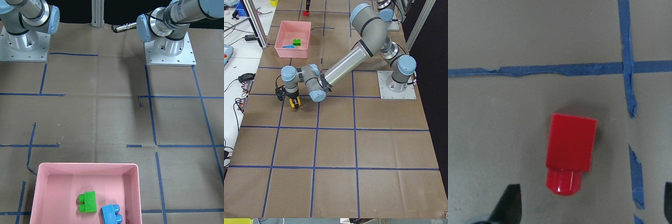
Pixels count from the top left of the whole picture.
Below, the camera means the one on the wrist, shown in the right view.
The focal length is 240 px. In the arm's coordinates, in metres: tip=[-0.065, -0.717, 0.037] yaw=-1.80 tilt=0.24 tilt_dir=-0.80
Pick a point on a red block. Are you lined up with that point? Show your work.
Red block: pixel (568, 152)
Going straight down, the gripper lands at: (582, 177)
Offset right in the image: about -0.015 m
Offset up in the image: about 0.024 m
Image right, in the arm's axes = (cos(yaw), sin(yaw)) = (cos(-1.80), sin(-1.80)) = (-0.227, -0.974)
Image up, in the arm's axes = (-sin(yaw), cos(yaw)) = (0.974, -0.227)
Move = offset right * image right + offset up * image up = -0.015 * (-0.227, -0.974) + 0.024 * (0.974, -0.227) = (0.027, 0.009) m
New position = tip + move = (-0.065, -0.717) + (0.027, 0.009) = (-0.038, -0.708) m
Length of the move = sqrt(0.027^2 + 0.009^2) = 0.028 m
Lined up (within 0.02 m)? 0.028 >= 0.02, so no
